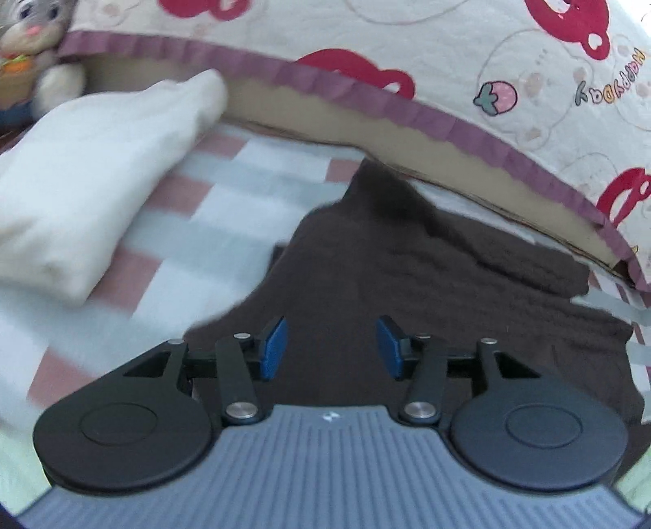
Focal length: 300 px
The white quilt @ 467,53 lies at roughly 0.352 m from the camera.
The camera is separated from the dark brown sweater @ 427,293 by 0.316 m.
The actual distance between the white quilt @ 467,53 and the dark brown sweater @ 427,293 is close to 0.366 m.
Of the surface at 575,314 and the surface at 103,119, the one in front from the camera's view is the surface at 103,119.
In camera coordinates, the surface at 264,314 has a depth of 0.242 m.
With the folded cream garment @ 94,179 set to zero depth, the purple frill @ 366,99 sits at 0.216 m.
